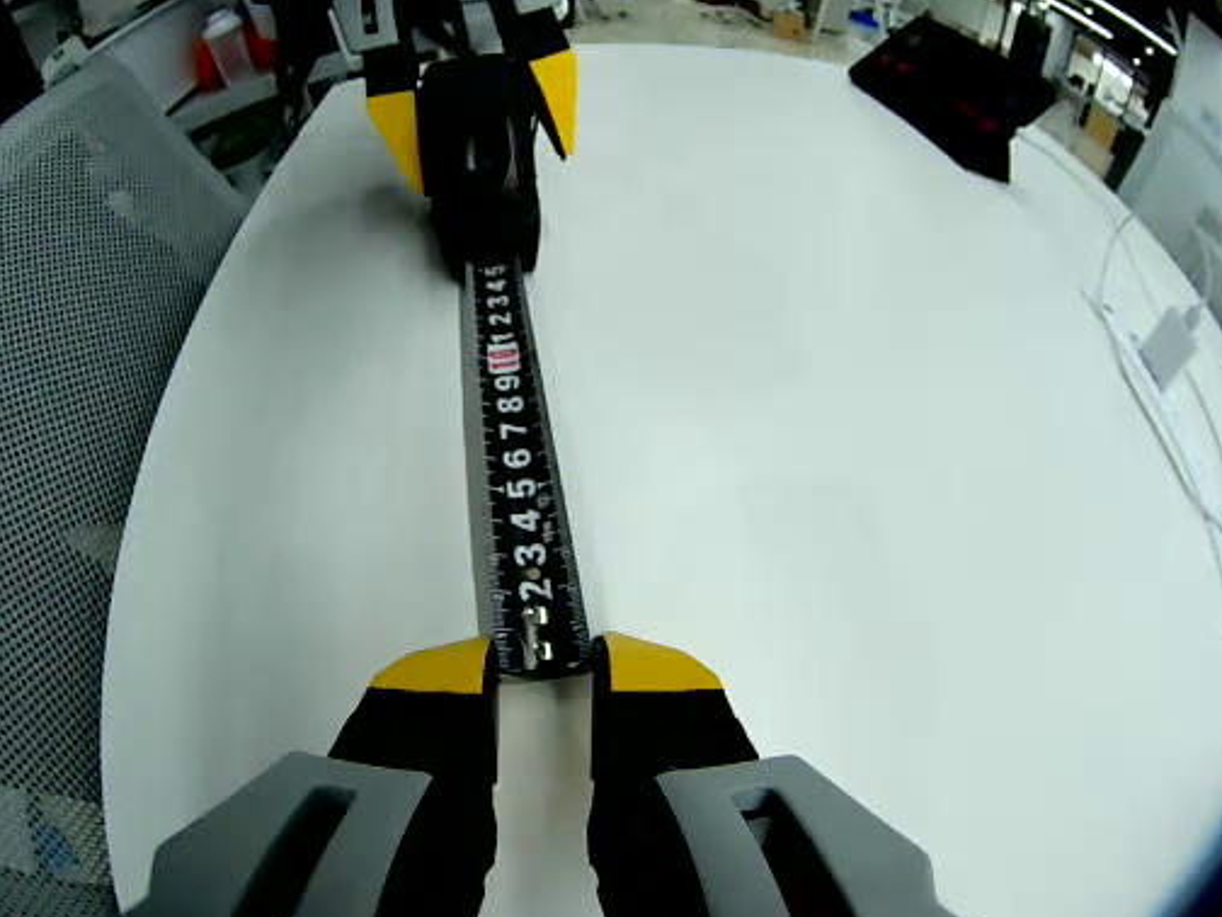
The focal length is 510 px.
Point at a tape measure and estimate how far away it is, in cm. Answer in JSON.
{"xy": [537, 622], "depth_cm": 11.8}
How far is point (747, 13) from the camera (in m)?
2.856
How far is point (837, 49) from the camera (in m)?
2.665
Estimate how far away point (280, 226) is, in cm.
26.4
